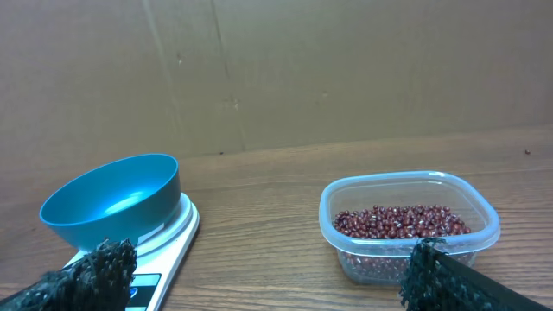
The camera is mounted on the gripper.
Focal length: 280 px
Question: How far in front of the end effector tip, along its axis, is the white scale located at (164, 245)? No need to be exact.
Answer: 0.20 m.

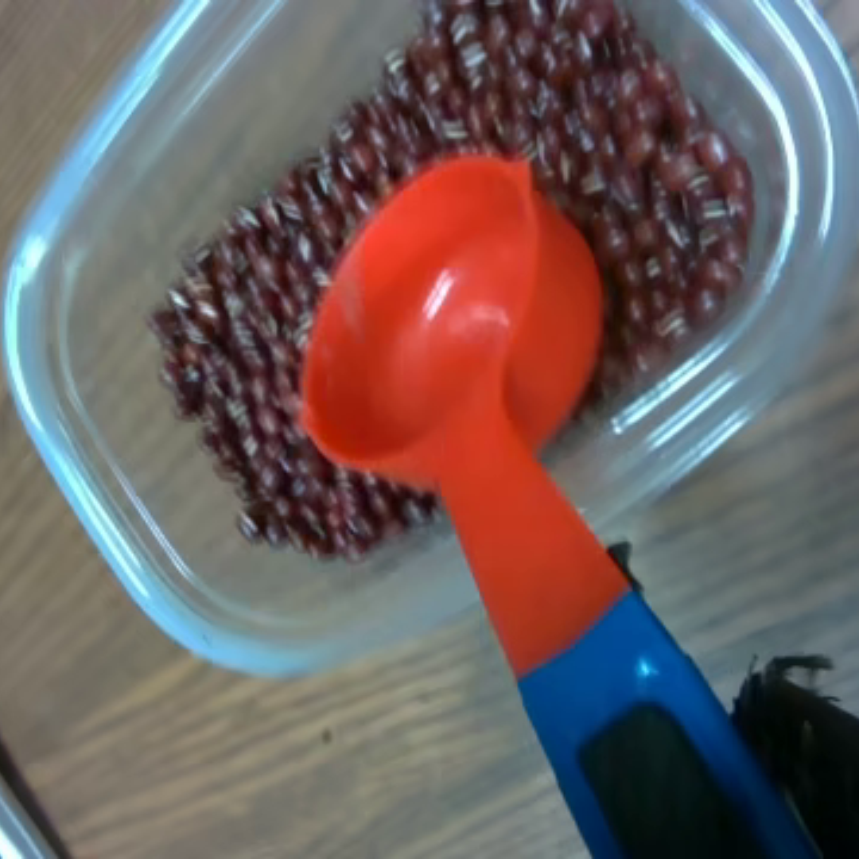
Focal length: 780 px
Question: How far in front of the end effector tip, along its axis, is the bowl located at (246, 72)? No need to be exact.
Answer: 0.09 m.

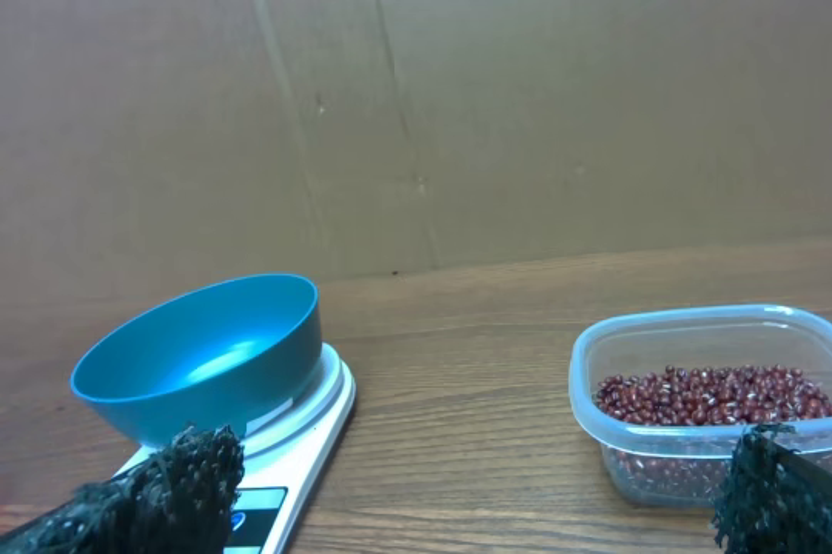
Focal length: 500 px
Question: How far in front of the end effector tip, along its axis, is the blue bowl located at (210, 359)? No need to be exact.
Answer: 0.29 m.

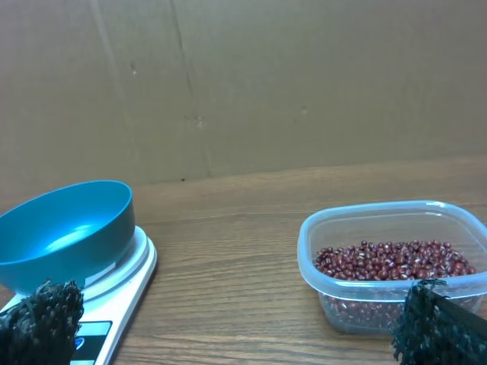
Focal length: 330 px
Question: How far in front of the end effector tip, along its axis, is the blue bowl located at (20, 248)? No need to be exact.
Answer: 0.25 m.

